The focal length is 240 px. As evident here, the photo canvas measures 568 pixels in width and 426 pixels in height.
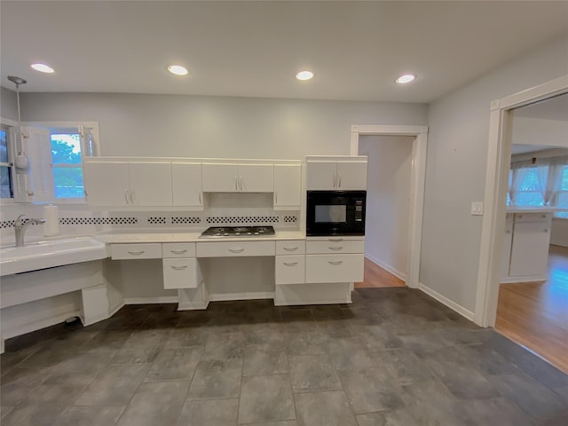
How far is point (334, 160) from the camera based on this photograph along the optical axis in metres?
2.55

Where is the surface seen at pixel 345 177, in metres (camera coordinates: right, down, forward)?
(0.67, -0.39, 2.58)

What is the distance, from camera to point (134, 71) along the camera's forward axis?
7.47ft

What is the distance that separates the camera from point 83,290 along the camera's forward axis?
2414mm

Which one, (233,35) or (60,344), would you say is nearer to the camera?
(233,35)

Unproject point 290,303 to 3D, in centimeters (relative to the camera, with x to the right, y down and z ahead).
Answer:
(8, 109, 288)

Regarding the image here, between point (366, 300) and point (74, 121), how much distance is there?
13.5ft

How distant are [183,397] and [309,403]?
0.85 meters

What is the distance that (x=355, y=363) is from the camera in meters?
1.91

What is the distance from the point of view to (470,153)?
8.30 feet

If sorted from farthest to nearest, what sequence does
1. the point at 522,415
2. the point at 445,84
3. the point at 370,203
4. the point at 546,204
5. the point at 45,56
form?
the point at 546,204, the point at 370,203, the point at 445,84, the point at 45,56, the point at 522,415

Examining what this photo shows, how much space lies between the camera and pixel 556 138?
3506mm

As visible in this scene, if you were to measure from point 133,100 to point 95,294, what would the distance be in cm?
221

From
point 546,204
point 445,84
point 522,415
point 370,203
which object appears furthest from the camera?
point 546,204

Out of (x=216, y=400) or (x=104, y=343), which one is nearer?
(x=216, y=400)

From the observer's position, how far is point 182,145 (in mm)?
2898

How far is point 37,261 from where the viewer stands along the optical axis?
203 cm

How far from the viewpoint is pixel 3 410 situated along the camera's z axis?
1.49 meters

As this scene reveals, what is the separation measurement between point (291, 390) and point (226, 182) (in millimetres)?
2017

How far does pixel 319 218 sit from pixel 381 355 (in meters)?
1.36

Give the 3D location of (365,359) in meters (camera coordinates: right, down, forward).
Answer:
(0.67, 1.21, 1.95)

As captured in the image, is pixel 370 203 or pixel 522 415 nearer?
pixel 522 415

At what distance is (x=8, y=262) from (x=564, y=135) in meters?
6.83
